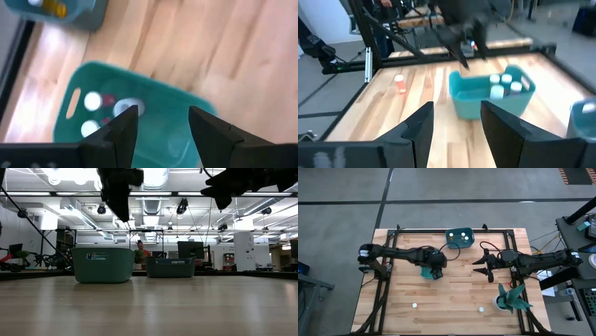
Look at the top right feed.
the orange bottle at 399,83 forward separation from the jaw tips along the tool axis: 37.0 centimetres
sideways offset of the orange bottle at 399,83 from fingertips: Left by 16.4 centimetres
